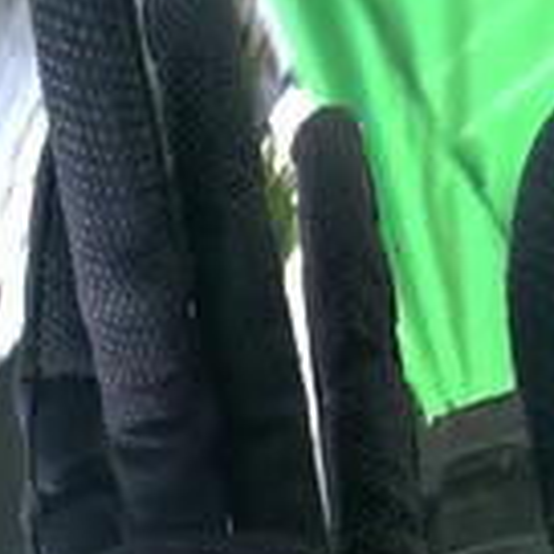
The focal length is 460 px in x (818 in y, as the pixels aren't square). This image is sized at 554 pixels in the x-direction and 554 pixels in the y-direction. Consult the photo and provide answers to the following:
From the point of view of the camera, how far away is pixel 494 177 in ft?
4.656

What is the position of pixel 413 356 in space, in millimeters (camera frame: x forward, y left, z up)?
(1784, -510, -171)

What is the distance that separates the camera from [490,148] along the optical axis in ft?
4.579

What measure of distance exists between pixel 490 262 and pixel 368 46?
0.548m

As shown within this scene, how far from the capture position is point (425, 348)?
1.748 m

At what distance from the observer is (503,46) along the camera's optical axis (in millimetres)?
1296

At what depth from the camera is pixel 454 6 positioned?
1.311m

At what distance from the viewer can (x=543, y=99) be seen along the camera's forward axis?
1.297m

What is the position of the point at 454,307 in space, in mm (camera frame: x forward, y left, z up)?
(1632, -601, -61)

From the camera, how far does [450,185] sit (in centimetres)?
148.8

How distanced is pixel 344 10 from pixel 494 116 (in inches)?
18.18

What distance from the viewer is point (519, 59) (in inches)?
50.85

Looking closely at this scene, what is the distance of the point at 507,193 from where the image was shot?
1.420 metres

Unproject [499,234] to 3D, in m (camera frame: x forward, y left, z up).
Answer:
(1.476, -0.675, 0.072)
